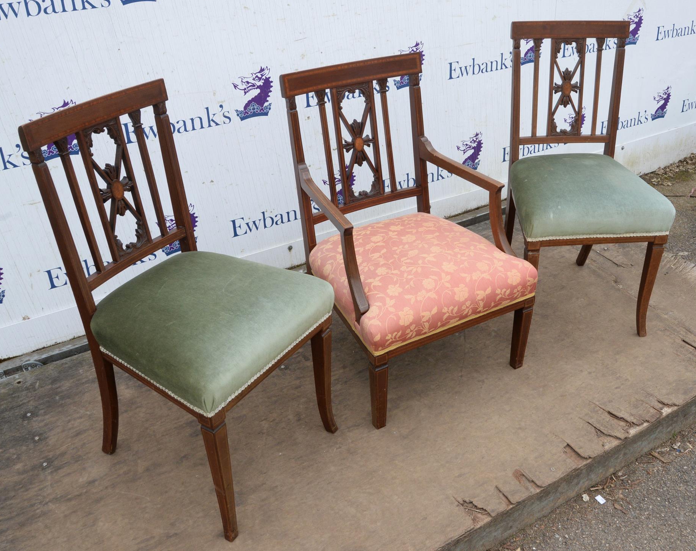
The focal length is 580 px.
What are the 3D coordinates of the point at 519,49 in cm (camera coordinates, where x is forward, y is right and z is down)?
(203, 60, -79)

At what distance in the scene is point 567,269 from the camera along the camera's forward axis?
247cm

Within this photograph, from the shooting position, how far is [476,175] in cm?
180

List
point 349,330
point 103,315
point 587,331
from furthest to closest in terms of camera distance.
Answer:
point 587,331 > point 349,330 > point 103,315

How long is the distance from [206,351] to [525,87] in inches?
88.2

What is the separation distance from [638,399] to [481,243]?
696 mm

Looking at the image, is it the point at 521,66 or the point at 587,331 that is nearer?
the point at 587,331

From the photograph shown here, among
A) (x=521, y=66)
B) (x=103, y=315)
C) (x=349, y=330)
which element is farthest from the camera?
(x=521, y=66)

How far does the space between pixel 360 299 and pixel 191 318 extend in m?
0.45

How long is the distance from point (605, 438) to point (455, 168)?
0.93 metres

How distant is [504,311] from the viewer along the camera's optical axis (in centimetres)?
176

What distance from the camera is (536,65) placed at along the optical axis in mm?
2077

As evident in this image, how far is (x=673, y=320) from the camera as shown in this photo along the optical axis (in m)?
2.13

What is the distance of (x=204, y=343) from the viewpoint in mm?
1338

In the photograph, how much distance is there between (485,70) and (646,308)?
1359 millimetres

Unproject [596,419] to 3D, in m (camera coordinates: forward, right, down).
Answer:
(1.75, 0.75, 0.44)

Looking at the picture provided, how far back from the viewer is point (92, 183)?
1.45 m

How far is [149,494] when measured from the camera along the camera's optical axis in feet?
5.30

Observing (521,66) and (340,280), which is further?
(521,66)

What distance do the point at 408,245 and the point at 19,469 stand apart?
53.0 inches

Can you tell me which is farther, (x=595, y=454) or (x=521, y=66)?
(x=521, y=66)

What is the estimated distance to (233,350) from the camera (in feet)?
4.37

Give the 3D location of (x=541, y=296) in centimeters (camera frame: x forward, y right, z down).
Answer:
(232, 78, 8)
